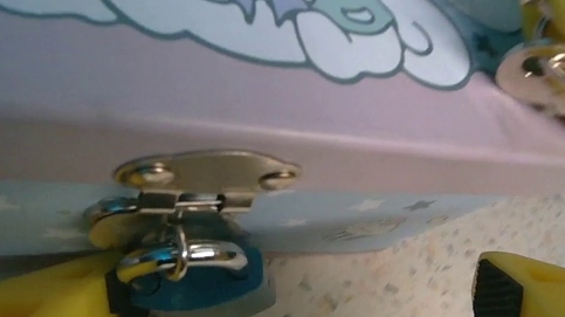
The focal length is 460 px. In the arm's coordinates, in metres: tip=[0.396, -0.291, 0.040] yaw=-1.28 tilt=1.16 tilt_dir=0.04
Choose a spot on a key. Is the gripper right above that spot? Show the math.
Key: pixel (525, 76)
Spot straight below the gripper: (259, 299)
Gap right in the picture ≈ 0.013 m
Gap up in the picture ≈ 0.022 m
Picture right, in the arm's axes = (cos(yaw), sin(yaw)) = (cos(-1.28), sin(-1.28)) = (0.287, -0.958)
Picture up, in the arm's axes = (-sin(yaw), cos(yaw)) = (0.958, 0.287)
Move = gap right × picture right + gap up × picture up = 0.013 × (0.287, -0.958) + 0.022 × (0.958, 0.287) = (0.025, -0.006) m
New position = tip + move = (0.396, -0.291) + (0.025, -0.006) = (0.421, -0.297) m
Length of the move = √(0.025² + (-0.006)²) = 0.026 m
Lined up (within 0.02 m)? 0.026 ≥ 0.02, so no
